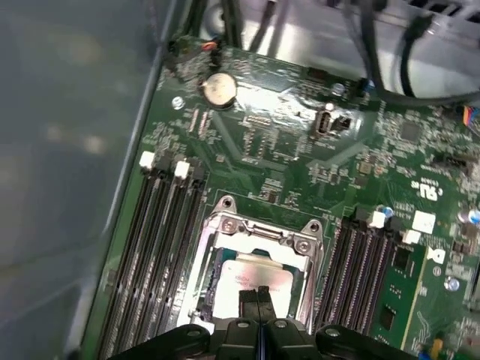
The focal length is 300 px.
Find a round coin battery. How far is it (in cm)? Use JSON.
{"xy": [220, 89], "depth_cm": 18.1}
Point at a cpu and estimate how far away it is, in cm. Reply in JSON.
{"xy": [246, 279], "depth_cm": 17.4}
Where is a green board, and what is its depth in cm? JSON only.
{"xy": [270, 151], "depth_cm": 18.6}
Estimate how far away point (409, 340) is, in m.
0.183
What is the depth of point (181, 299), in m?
0.180
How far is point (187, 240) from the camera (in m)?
0.181
